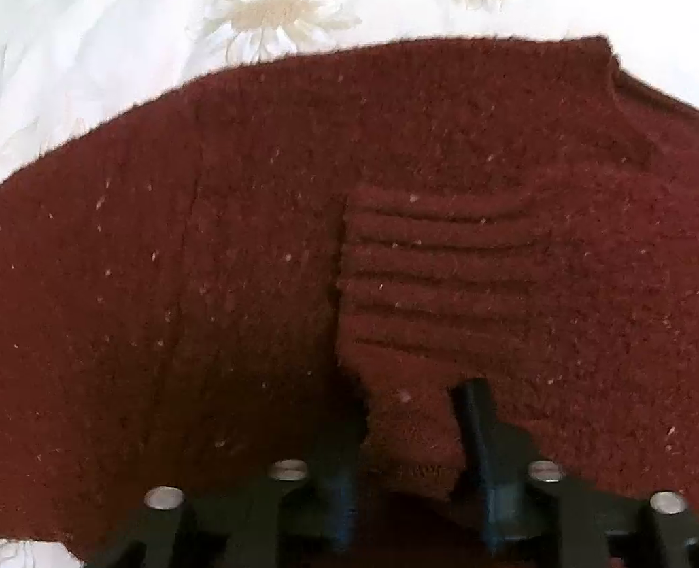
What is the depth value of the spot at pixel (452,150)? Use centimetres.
approximately 18.0 centimetres
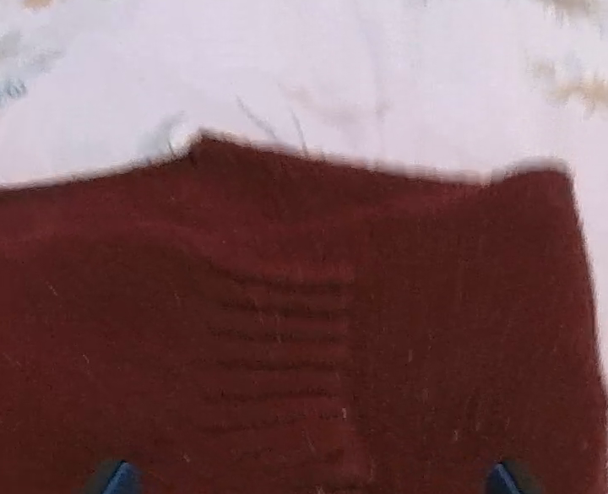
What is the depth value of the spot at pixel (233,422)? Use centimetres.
approximately 18.6 centimetres
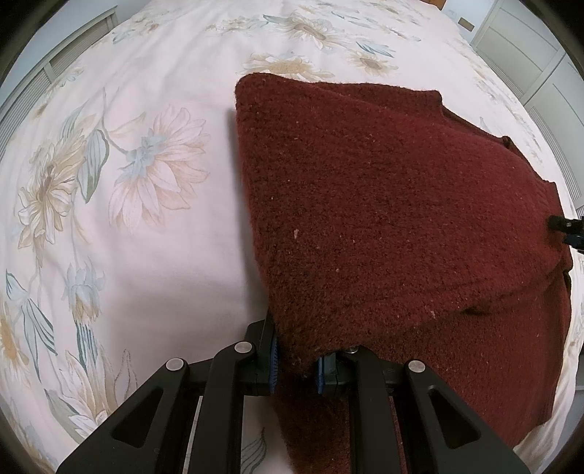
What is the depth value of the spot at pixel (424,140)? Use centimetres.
approximately 13.1 centimetres
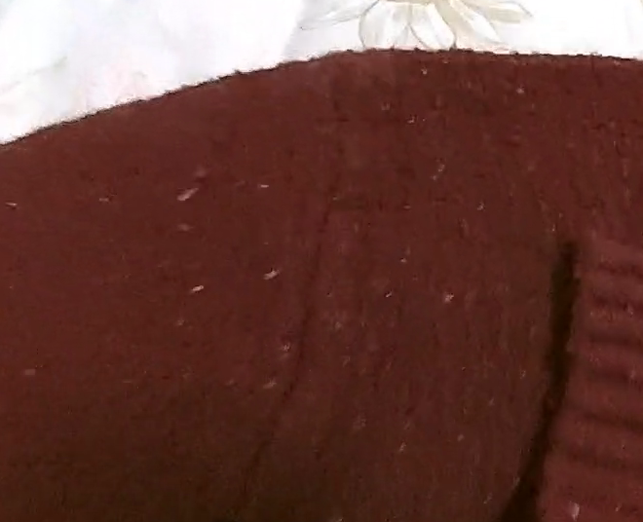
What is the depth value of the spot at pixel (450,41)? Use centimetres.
approximately 21.8 centimetres
